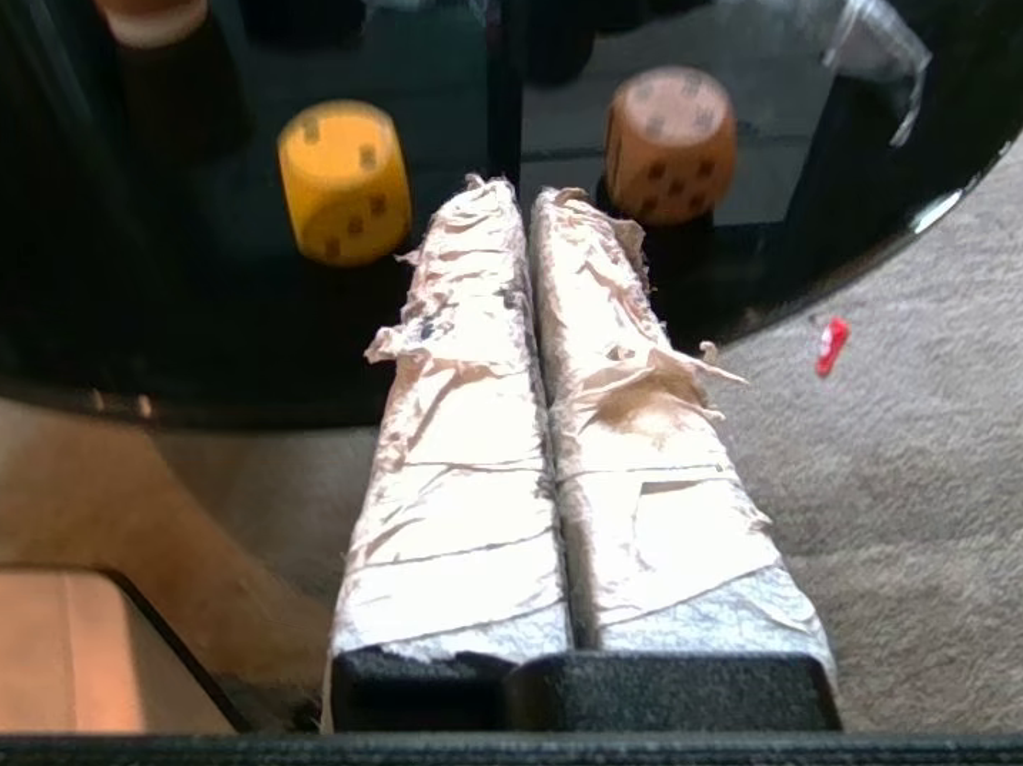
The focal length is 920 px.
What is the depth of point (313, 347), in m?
0.39
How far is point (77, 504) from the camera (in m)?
0.81
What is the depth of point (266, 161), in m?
0.46
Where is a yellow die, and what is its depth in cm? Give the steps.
Pixel: (336, 143)
Endpoints: (329, 101), (360, 264)
Span in pixels = √((360 − 329)² + (264 − 101)²) = 166 px
Actual span ≈ 7.3 cm
Depth = focal length × actual span ÷ span in pixels = 920 × 7.3 ÷ 166 = 40.5 cm
